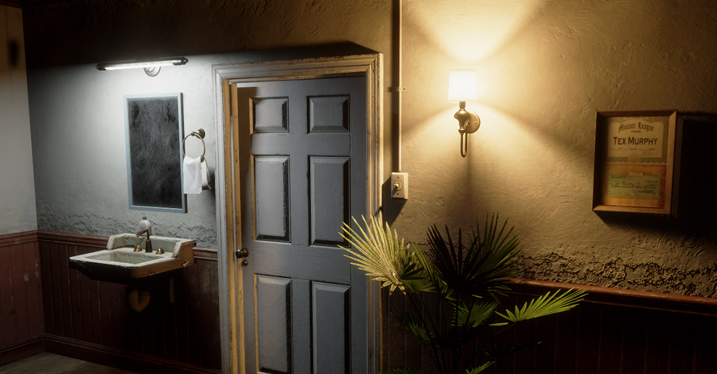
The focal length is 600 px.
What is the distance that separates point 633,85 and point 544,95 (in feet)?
1.20

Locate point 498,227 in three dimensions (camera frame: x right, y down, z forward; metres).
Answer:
(0.67, 0.20, 2.86)

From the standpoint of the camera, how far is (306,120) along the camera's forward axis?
3.40 m

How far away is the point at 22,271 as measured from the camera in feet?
14.2

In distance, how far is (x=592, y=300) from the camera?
8.73 ft

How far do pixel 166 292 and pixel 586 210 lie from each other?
8.55ft

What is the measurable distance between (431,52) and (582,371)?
166cm

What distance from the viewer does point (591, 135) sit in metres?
2.62

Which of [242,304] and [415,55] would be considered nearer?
[415,55]

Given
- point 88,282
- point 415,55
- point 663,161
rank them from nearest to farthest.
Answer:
point 663,161, point 415,55, point 88,282

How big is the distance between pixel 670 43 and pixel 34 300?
436 cm

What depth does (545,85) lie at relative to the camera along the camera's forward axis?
8.84 ft

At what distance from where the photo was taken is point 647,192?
2530 mm

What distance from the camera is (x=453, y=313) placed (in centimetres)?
288

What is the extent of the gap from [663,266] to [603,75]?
0.86 meters

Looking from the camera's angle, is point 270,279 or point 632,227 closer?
point 632,227

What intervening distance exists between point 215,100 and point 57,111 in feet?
4.59

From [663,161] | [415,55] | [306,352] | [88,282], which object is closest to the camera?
[663,161]

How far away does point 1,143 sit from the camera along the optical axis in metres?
4.21

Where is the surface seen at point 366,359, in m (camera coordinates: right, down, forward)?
(0.05, 0.96, 3.28)

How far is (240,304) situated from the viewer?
3653 mm

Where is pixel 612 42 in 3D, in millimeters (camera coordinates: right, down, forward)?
(1077, -613, 2558)

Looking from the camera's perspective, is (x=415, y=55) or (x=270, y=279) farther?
(x=270, y=279)
